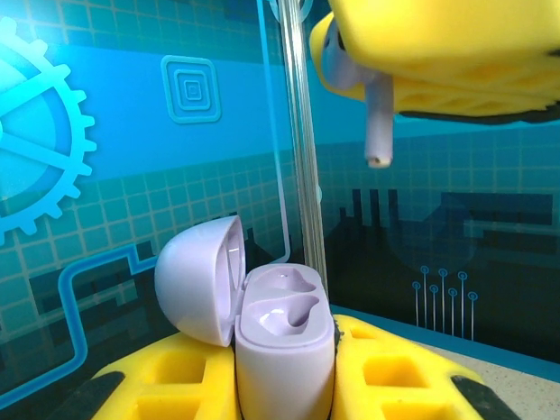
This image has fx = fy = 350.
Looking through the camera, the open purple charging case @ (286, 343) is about 63 mm away.
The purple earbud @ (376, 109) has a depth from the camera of 73 mm.
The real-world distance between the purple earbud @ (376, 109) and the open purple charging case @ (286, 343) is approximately 50 mm.
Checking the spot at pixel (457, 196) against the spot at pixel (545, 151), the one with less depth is the spot at pixel (545, 151).
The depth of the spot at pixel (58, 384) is 488 mm.
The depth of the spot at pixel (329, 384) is 66 mm.
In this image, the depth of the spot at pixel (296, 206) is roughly 859 mm.
